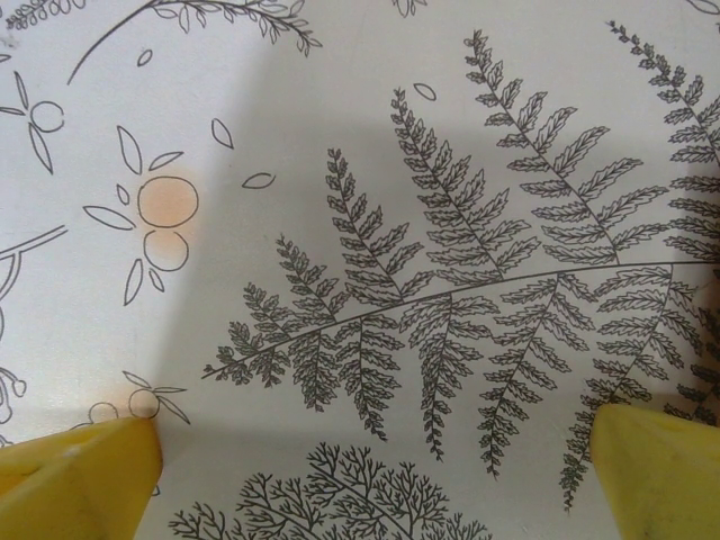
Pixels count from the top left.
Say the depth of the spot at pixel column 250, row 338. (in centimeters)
Approximately 9.3 centimeters.

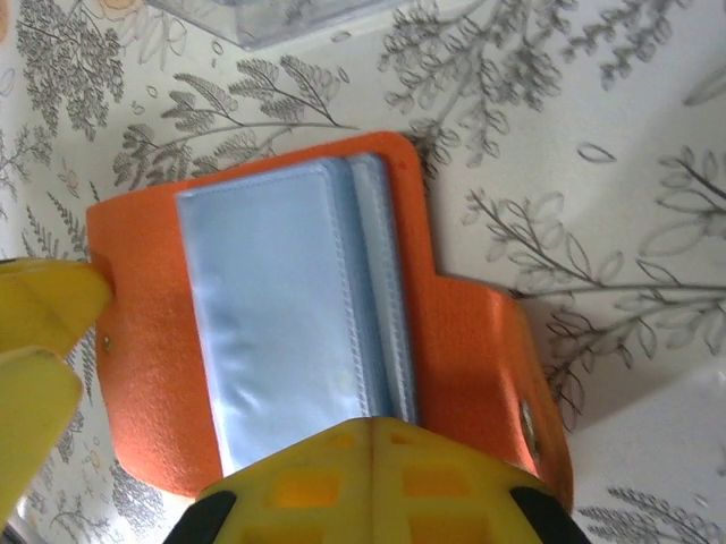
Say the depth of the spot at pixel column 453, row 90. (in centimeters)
Approximately 8.4 centimeters.

